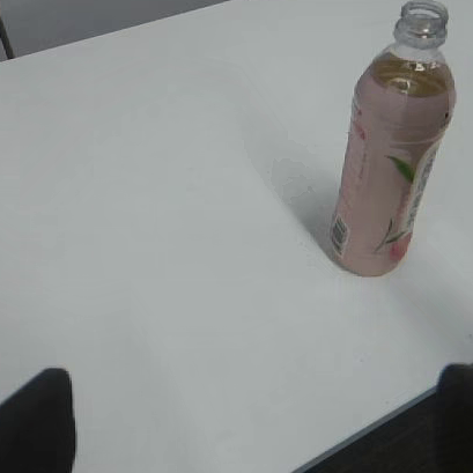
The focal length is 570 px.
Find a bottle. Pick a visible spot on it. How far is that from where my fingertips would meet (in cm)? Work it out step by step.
Where the fingertips would meet: at (254, 409), depth: about 12.0 cm
Bottle: at (405, 93), depth: about 33.2 cm
Forward = object depth - fingertip depth = 33.2 - 12.0 = 21.2 cm
Right of the fingertips: about 9.2 cm
Down from the fingertips: about -12.2 cm
Straight-line distance = sqrt(forward^2 + right^2 + down^2) = sqrt(21.2^2 + 9.2^2 + (-12.2)^2) = 26.1 cm
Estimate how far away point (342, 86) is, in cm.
60.3
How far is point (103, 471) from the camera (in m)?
0.338
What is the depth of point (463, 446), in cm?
10.6
